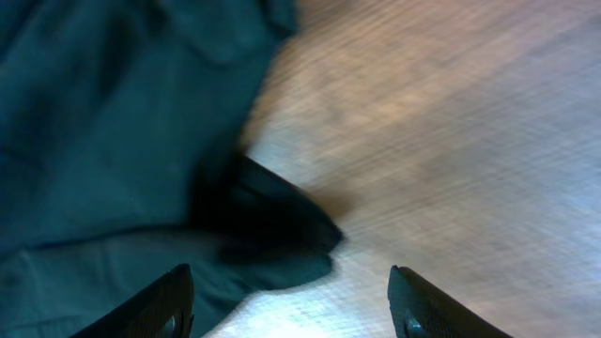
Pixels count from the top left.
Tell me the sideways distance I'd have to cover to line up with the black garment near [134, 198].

left by 0.078 m

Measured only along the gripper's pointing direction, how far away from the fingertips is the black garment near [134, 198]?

0.053 m

